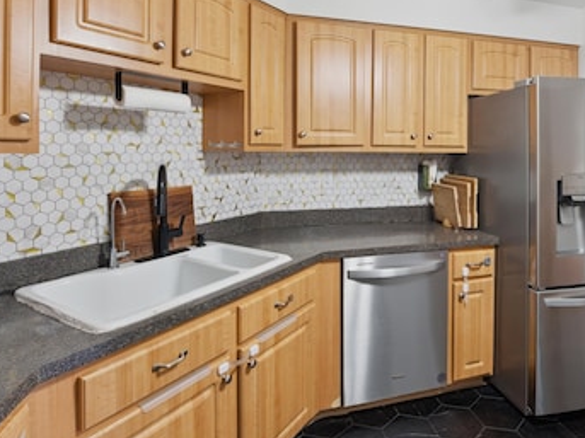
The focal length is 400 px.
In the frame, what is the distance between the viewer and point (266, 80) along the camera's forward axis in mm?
2054

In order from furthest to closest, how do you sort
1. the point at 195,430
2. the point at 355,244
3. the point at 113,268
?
1. the point at 355,244
2. the point at 113,268
3. the point at 195,430

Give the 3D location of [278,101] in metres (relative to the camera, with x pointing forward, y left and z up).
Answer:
(2.13, 0.06, 0.65)

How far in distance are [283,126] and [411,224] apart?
1.06 metres

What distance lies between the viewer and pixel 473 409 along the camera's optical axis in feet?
7.14

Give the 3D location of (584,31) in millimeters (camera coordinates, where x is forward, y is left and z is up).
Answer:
(2374, -2057, 1316)

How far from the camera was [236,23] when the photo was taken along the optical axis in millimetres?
1843

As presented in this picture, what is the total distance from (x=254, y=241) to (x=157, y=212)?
0.53 meters

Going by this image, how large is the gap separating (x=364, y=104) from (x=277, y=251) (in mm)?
986

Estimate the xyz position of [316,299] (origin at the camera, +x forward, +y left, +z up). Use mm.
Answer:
(1965, -137, -358)

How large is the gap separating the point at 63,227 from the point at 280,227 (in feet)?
3.83

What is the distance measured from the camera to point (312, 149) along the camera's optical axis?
2239 millimetres

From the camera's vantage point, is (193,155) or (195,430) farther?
(193,155)

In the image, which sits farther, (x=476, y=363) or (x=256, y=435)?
(x=476, y=363)

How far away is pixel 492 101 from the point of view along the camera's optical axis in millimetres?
2119

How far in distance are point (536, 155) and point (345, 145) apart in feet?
3.33

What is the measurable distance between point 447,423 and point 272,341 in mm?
1096

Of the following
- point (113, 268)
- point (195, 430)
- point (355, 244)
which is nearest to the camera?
point (195, 430)

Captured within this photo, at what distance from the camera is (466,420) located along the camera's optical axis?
210 cm

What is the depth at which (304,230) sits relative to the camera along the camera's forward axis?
2444mm

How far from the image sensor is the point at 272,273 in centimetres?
163

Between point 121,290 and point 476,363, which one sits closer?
point 121,290

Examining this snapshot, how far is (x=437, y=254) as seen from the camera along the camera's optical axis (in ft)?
6.78
